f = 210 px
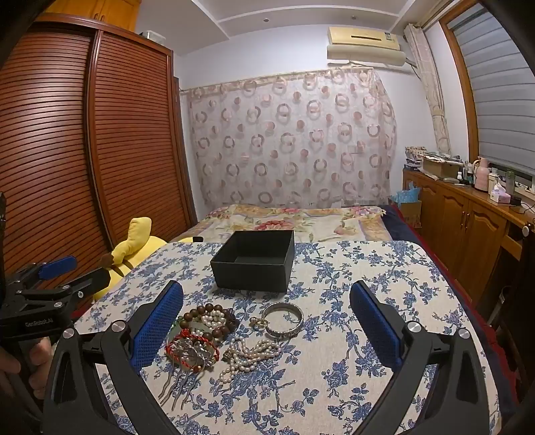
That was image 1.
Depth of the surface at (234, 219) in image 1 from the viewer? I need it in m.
That's 1.46 m.
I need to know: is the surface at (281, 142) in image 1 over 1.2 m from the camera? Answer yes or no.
yes
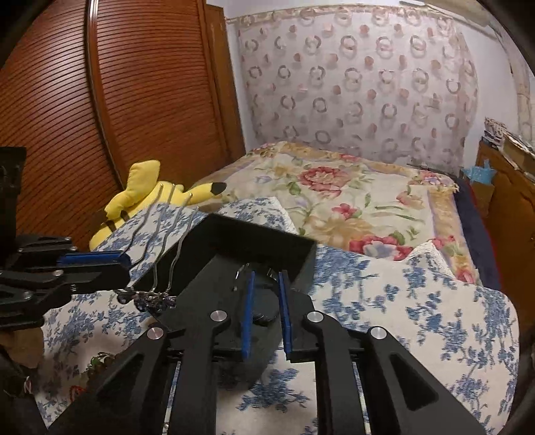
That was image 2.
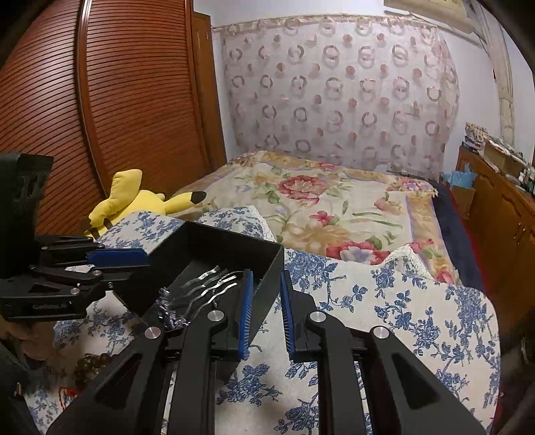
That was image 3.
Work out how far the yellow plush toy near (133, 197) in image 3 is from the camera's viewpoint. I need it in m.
Its depth is about 0.60 m.
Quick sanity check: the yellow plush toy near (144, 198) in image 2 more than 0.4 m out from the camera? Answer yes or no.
yes
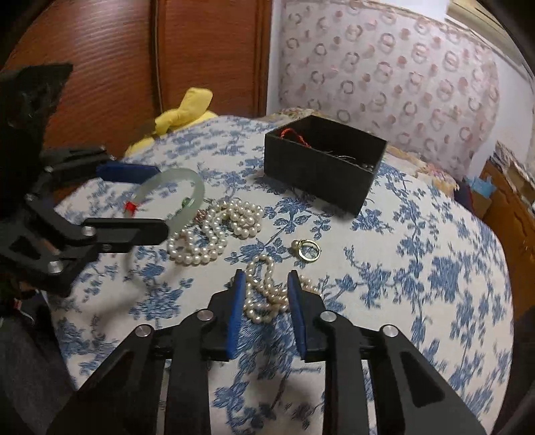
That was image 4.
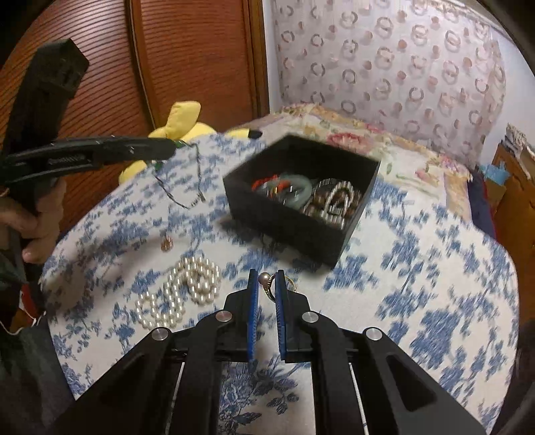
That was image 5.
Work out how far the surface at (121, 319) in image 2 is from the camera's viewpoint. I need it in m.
It's 0.19 m away.
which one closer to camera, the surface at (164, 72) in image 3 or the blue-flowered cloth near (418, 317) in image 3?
Pretty sure it's the blue-flowered cloth near (418, 317) in image 3.
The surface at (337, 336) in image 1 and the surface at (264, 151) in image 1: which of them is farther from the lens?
My answer is the surface at (264, 151) in image 1.
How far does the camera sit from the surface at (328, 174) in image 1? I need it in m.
Roughly 2.09 m.
